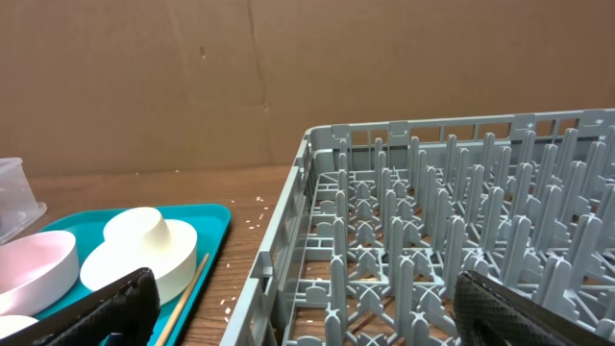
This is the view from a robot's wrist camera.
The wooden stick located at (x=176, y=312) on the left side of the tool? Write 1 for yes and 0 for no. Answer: 1
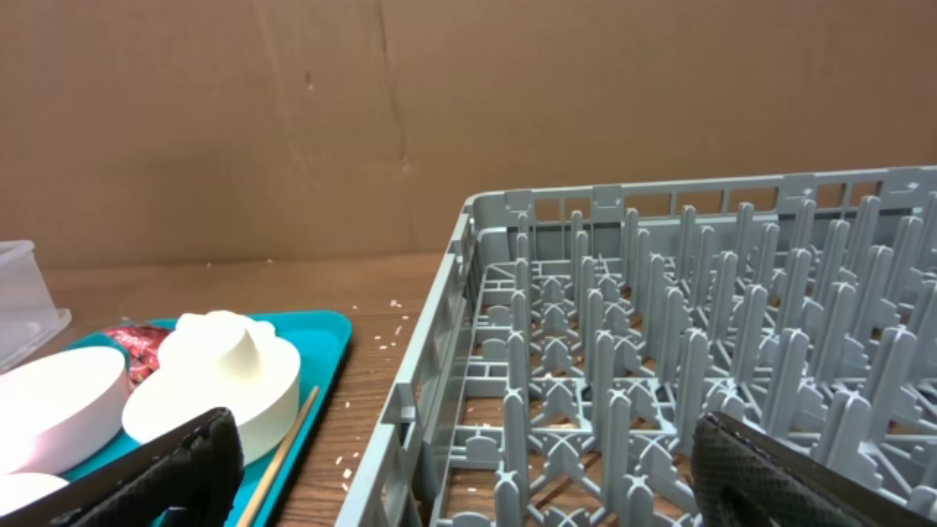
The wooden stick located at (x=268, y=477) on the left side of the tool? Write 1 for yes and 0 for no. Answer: 1
